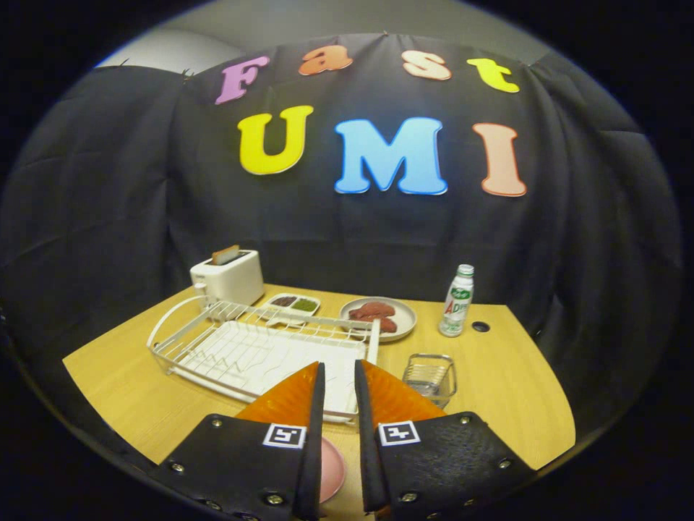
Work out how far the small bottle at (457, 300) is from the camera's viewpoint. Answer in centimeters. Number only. 49.4
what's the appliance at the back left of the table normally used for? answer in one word toasting
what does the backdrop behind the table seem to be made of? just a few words dark fabric
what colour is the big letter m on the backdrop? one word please blue
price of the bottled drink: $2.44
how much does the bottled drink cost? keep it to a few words $2.44
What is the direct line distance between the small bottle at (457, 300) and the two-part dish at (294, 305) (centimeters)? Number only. 44.9
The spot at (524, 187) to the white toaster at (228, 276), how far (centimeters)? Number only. 95.5
